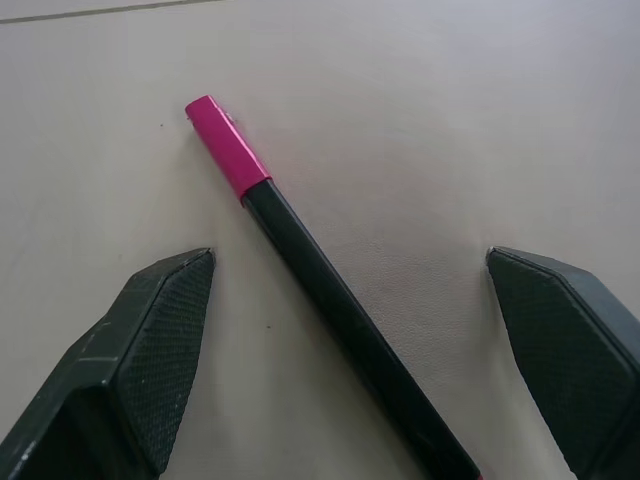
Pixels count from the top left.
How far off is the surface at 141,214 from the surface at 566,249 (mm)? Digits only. 114
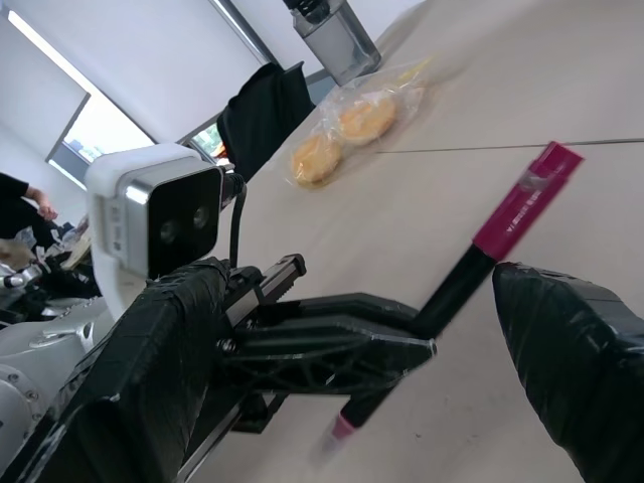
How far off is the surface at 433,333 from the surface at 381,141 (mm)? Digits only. 342
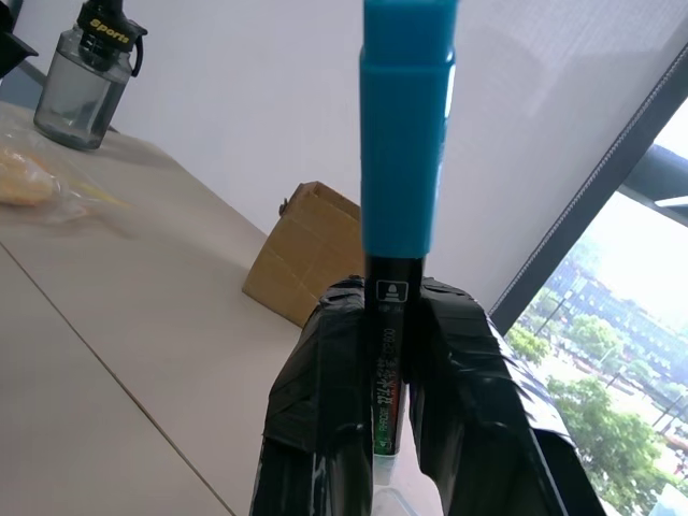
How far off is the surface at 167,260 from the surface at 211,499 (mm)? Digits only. 272
